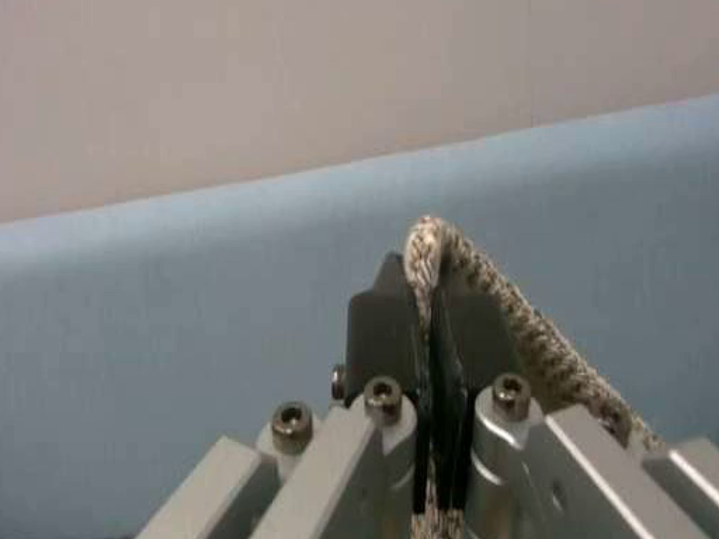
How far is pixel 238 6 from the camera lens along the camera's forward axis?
651mm

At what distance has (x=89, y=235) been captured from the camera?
0.615 m

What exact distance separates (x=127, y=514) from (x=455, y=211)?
23.78 inches

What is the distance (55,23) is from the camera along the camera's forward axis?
0.674 metres

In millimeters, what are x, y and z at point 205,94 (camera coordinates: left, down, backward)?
(230, -195, -688)

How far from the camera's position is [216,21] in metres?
0.659

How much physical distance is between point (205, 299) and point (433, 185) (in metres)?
0.315

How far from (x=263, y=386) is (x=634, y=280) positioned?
0.489 metres

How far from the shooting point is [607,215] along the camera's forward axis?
1.740 ft

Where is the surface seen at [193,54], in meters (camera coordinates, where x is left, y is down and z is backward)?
(0.243, -0.235, -0.674)

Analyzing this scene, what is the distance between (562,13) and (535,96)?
0.086 m

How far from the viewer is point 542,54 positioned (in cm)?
63.5

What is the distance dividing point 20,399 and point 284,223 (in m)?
0.444

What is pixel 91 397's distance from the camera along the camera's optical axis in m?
0.652

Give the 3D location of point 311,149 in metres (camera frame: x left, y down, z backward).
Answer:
(0.073, -0.136, -0.696)

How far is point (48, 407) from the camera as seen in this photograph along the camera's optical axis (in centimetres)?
66.1

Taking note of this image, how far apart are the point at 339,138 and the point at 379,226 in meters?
0.174

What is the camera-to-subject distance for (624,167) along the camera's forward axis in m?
0.519
